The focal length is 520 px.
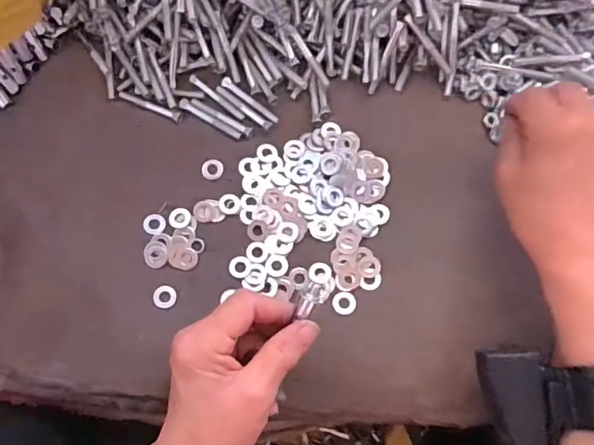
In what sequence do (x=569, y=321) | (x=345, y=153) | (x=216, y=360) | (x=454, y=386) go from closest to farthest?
(x=216, y=360), (x=569, y=321), (x=454, y=386), (x=345, y=153)

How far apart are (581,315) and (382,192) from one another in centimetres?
15.6

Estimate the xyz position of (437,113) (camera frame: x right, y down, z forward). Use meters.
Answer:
(0.113, -0.088, 0.437)

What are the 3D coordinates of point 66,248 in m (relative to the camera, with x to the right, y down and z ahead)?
(-0.172, 0.019, 0.372)

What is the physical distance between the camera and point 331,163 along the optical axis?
41.2 centimetres

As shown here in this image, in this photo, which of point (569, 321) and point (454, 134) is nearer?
point (569, 321)

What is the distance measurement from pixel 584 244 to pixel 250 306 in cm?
20.3

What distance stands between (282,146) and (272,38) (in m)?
0.10

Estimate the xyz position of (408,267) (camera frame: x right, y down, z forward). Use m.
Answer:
(0.082, 0.034, 0.390)

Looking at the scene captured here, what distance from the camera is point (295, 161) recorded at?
41.4cm

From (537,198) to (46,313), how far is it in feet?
1.11

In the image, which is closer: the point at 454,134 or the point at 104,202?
the point at 104,202

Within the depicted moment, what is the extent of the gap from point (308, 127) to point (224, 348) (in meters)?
0.21

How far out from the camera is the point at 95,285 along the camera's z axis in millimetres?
365

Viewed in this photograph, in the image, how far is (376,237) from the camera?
39.8 cm

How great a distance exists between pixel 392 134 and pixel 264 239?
13.5cm

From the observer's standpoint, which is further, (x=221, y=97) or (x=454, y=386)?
(x=221, y=97)

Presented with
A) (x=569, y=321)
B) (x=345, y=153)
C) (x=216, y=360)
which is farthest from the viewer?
(x=345, y=153)

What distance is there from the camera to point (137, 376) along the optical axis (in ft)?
1.13

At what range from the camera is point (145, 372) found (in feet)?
1.14

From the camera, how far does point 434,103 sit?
44.3 centimetres

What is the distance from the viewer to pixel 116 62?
0.43 metres

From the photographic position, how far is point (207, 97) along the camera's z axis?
42.8 centimetres
